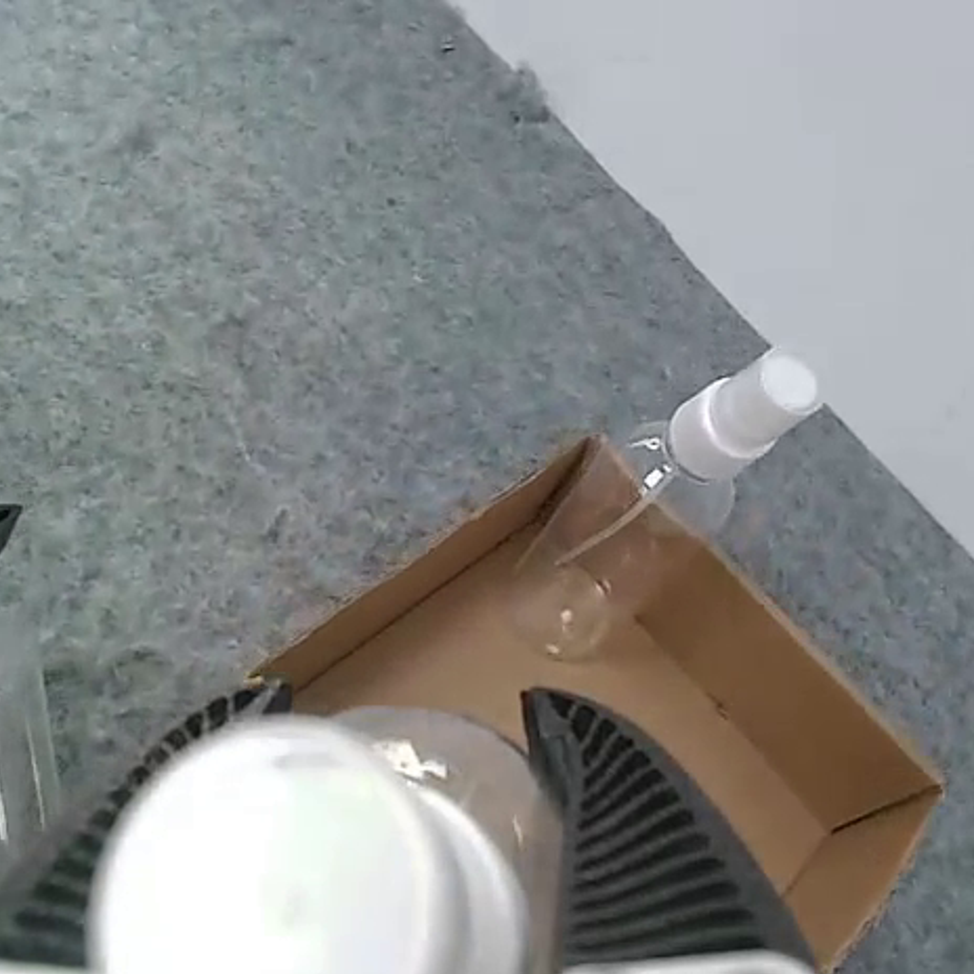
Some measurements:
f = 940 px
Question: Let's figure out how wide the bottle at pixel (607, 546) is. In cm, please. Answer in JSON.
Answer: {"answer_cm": 3.7}

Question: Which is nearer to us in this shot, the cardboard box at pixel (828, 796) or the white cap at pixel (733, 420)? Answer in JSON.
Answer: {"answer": "white cap"}

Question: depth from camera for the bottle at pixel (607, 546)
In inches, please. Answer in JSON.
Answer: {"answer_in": 12.0}

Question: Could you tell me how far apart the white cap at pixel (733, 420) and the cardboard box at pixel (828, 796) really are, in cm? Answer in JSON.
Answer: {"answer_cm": 16.8}

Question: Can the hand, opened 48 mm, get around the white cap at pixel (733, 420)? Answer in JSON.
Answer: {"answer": true}

